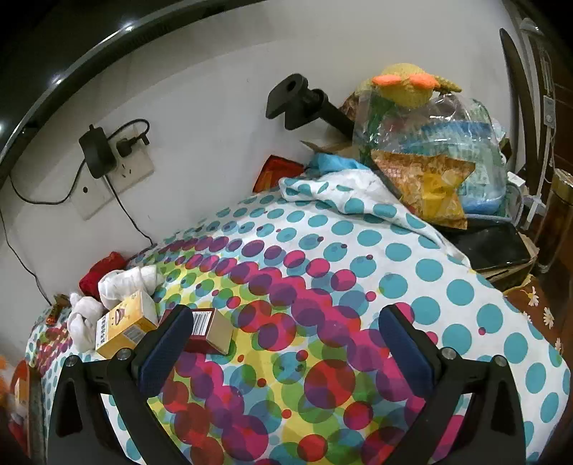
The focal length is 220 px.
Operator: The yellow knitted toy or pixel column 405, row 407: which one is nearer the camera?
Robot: Pixel column 405, row 407.
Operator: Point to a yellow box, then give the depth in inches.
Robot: column 125, row 326, 6.7 in
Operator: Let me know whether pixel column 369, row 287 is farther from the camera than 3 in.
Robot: Yes.
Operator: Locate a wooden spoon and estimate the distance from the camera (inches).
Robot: I can't find the wooden spoon in this picture.
